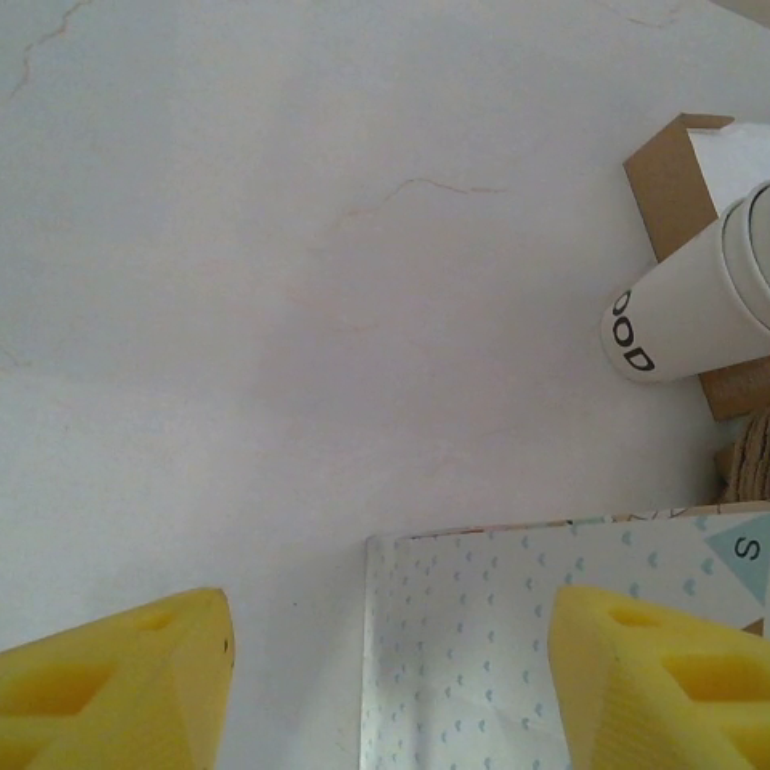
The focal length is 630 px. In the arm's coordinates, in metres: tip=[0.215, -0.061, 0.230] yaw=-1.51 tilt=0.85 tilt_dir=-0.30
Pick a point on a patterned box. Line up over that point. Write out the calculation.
Patterned box: pixel (485, 634)
Going straight down, the gripper lands at: (216, 607)
Error right in the picture: about 0.070 m
Error up in the picture: about -0.008 m
Picture right, in the arm's axes = (cos(yaw), sin(yaw)) = (cos(-1.51), sin(-1.51)) = (0.061, -0.998)
Picture up, in the arm's axes = (-sin(yaw), cos(yaw)) = (0.998, 0.061)
Move = error right * picture right + error up * picture up = 0.070 * (0.061, -0.998) + (-0.008) * (0.998, 0.061) = (-0.004, -0.070) m
Goal = tip + move = (0.215, -0.061) + (-0.004, -0.070) = (0.211, -0.131) m
Length of the move = sqrt((-0.004)^2 + (-0.070)^2) = 0.070 m
Lined up before moving (within 0.02 m)? 0.070 >= 0.02, so no
